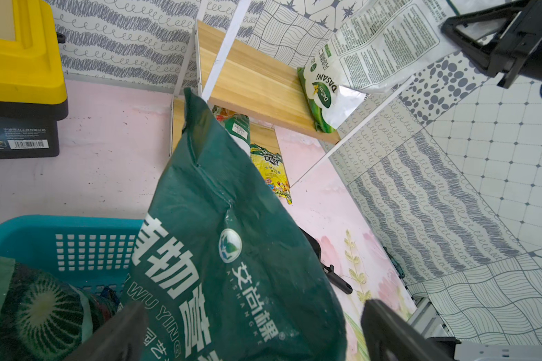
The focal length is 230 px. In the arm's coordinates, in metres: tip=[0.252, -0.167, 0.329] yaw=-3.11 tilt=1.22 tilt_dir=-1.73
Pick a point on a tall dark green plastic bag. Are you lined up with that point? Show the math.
Tall dark green plastic bag: pixel (229, 283)
Where the gripper would land if it went straight down: (198, 343)
Error right in the image ≈ 0.007 m
Error up in the image ≈ 0.027 m
Image right, in the arm's axes = (cos(yaw), sin(yaw)) = (cos(-3.11), sin(-3.11)) = (-1.000, -0.032)
Image up, in the arm's axes = (-sin(yaw), cos(yaw)) = (0.032, -1.000)
Move = error right * image right + error up * image up = 0.007 * (-1.000, -0.032) + 0.027 * (0.032, -1.000) = (-0.006, -0.027) m
Target = tip + move = (0.252, -0.167) + (-0.006, -0.027) = (0.246, -0.194) m
Length of the move = sqrt((-0.006)^2 + (-0.027)^2) = 0.028 m
Lined up (within 0.02 m)? 0.028 >= 0.02, so no
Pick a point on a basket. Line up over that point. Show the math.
Basket: pixel (81, 249)
Where the gripper would land if it went straight down: (198, 343)
Error right in the image ≈ -0.117 m
Error up in the image ≈ 0.106 m
Image right, in the arm's axes = (cos(yaw), sin(yaw)) = (cos(-3.11), sin(-3.11)) = (-1.000, -0.032)
Image up, in the arm's axes = (-sin(yaw), cos(yaw)) = (0.032, -1.000)
Move = error right * image right + error up * image up = -0.117 * (-1.000, -0.032) + 0.106 * (0.032, -1.000) = (0.120, -0.102) m
Target = tip + move = (0.252, -0.167) + (0.120, -0.102) = (0.372, -0.269) m
Length of the move = sqrt(0.120^2 + (-0.102)^2) = 0.157 m
Lined up already (within 0.02 m)? 0.157 >= 0.02, so no
